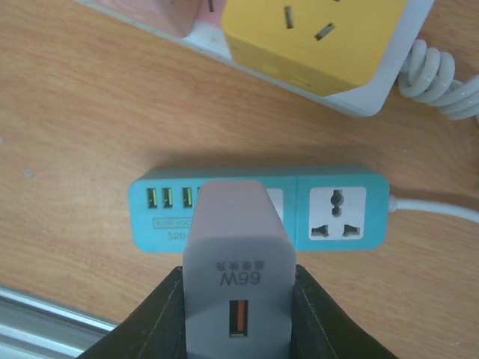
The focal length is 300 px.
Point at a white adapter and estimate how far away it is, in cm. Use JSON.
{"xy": [240, 254], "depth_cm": 7.4}
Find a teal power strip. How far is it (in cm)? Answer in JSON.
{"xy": [331, 209], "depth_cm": 17.8}
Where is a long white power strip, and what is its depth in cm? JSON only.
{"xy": [363, 101], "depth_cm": 16.3}
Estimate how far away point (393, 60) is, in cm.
15.8
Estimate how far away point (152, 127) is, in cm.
20.0
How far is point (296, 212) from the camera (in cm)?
17.8
